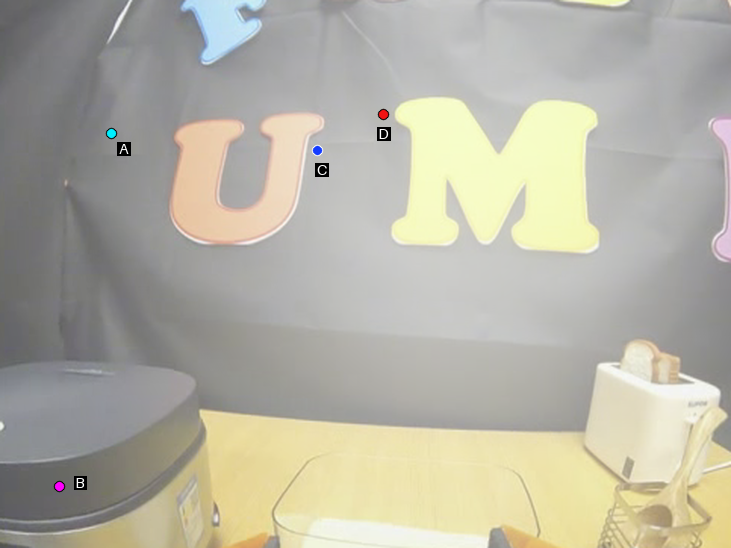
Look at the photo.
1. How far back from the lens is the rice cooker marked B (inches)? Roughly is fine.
7 inches
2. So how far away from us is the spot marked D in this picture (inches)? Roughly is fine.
32 inches
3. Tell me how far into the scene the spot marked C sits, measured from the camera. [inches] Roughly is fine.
33 inches
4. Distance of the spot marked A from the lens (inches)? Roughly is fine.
36 inches
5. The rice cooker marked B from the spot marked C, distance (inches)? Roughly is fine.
30 inches
